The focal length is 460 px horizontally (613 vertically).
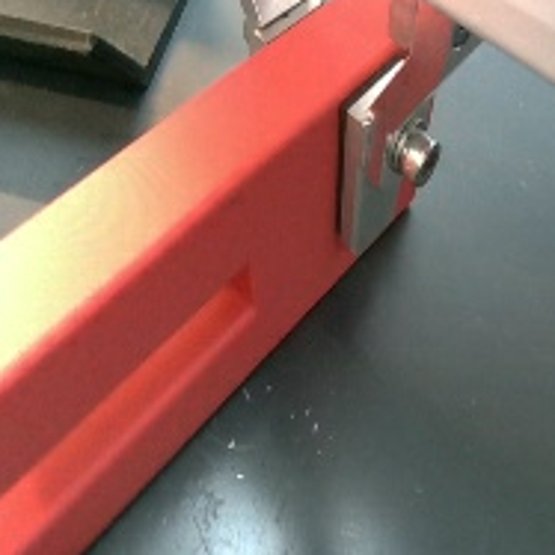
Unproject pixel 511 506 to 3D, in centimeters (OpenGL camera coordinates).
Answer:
(6.8, -5.0, -13.0)

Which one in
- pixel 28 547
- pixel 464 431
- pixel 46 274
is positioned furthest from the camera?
pixel 464 431

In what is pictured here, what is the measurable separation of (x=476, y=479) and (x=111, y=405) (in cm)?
10.6

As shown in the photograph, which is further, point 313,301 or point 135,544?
point 313,301

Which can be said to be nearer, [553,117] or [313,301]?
[313,301]

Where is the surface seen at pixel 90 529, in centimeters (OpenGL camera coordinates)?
(-5.0, -5.0, -12.6)

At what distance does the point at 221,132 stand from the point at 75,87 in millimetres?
126

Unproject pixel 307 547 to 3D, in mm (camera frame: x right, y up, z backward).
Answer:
(8, -56, -128)

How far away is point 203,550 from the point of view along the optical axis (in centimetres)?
12.9

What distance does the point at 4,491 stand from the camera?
9.9 centimetres

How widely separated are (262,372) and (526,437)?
0.274 feet

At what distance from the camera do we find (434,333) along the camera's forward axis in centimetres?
15.3

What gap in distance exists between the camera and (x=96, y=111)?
0.661ft

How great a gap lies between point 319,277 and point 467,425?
0.058 meters

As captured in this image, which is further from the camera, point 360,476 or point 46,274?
point 360,476

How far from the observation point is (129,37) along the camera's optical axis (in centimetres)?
21.1

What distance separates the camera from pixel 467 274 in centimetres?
16.2

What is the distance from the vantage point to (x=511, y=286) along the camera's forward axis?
16.0 cm

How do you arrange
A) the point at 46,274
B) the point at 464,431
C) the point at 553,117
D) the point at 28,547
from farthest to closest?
the point at 553,117
the point at 464,431
the point at 28,547
the point at 46,274

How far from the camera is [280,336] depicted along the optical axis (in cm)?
15.1

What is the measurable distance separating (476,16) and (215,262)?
69 mm

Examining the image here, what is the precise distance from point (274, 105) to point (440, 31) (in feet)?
0.168

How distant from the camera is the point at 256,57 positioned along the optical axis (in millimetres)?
125
